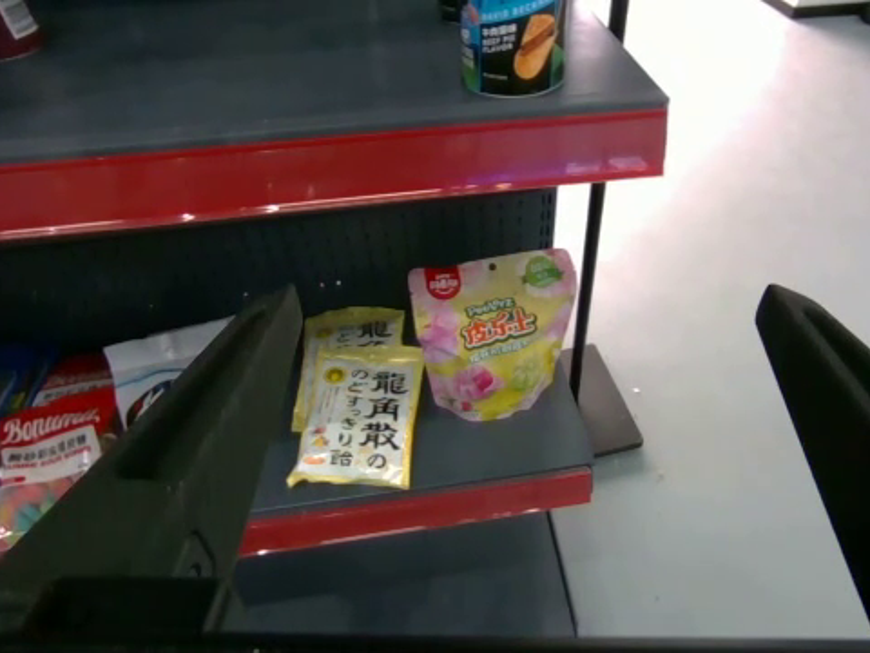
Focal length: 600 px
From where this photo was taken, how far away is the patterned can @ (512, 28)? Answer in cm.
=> Around 33.9 cm.
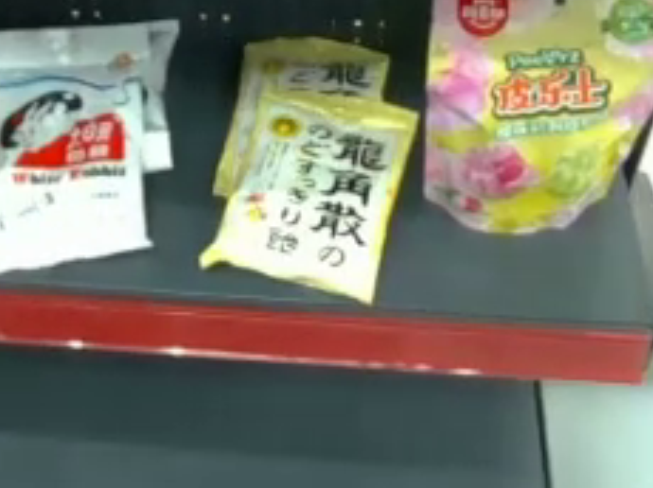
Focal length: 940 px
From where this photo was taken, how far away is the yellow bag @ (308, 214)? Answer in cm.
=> Around 73.5 cm.
